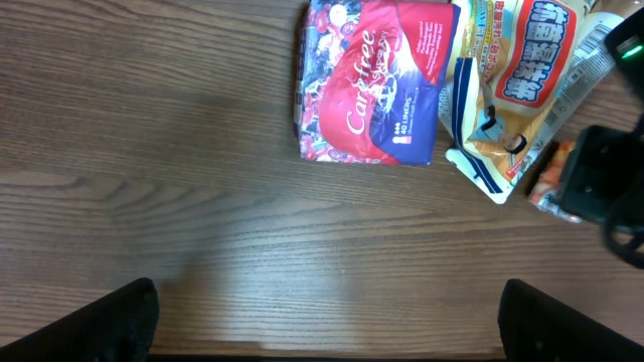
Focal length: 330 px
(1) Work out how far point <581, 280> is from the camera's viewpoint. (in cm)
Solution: 41.9 cm.
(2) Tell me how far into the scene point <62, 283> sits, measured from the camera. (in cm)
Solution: 33.0 cm.
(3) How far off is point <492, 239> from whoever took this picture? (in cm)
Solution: 38.2 cm.
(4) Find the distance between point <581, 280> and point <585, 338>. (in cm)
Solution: 46.6 cm.
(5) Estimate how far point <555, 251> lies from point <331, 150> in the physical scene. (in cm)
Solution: 32.9 cm.
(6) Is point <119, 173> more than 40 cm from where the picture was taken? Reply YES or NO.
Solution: NO.
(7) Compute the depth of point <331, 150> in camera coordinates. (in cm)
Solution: 27.0 cm.
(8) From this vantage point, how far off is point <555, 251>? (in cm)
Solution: 40.0 cm.
